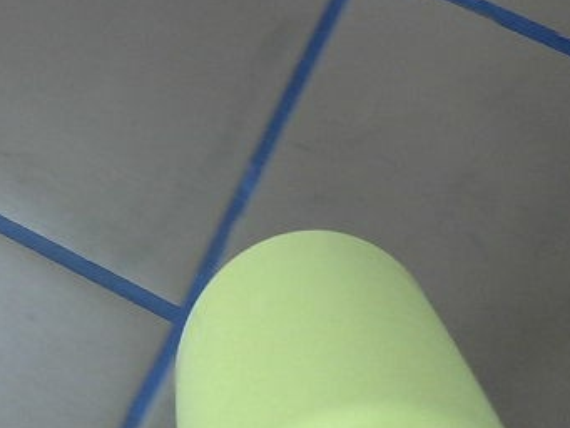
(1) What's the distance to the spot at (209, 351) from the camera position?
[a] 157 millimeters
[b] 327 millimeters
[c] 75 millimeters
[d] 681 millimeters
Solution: [a] 157 millimeters
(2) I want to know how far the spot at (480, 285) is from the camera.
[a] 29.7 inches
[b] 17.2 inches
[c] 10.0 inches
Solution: [b] 17.2 inches
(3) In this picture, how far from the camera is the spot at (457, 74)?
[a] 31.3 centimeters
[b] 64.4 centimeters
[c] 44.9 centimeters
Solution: [c] 44.9 centimeters
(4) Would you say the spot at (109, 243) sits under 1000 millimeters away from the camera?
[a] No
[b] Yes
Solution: [b] Yes
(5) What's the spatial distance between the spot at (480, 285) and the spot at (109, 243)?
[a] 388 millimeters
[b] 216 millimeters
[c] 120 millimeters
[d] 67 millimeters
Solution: [b] 216 millimeters
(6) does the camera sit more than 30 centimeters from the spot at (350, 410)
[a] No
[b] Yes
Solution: [a] No
